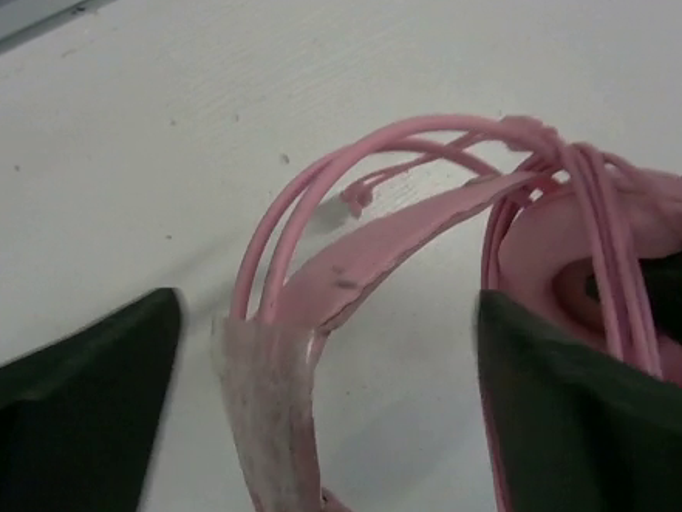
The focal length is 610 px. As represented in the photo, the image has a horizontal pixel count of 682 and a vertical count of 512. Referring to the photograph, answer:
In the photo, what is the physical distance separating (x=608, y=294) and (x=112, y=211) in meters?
0.330

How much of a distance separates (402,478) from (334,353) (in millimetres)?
103

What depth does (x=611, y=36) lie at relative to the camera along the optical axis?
19.88 inches

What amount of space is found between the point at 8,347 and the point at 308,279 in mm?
315

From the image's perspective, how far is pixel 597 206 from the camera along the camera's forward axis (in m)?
0.199

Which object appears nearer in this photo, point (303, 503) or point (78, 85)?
point (303, 503)

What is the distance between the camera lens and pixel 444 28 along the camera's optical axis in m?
0.474

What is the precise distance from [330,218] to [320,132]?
0.065m

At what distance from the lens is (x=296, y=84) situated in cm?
44.6

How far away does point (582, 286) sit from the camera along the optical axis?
0.223m

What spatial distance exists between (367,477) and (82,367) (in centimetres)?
36.8

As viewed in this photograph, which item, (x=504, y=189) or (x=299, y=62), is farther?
(x=299, y=62)

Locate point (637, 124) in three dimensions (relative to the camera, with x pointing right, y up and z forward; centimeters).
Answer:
(25.2, 11.1, 50.3)

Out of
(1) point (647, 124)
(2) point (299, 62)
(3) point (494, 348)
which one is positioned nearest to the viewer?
(3) point (494, 348)

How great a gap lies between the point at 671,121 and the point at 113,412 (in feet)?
1.758

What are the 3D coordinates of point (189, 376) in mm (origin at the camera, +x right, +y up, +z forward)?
(-103, -82, 414)

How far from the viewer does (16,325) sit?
1.296 feet

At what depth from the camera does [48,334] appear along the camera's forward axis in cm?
39.9

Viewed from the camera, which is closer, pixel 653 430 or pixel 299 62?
pixel 653 430

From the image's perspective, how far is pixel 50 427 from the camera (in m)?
0.087

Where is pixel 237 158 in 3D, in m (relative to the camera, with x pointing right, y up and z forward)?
(-0.074, 0.070, 0.433)

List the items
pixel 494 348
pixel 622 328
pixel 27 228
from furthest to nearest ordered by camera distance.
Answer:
pixel 27 228 > pixel 622 328 > pixel 494 348

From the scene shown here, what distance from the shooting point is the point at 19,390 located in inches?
3.39
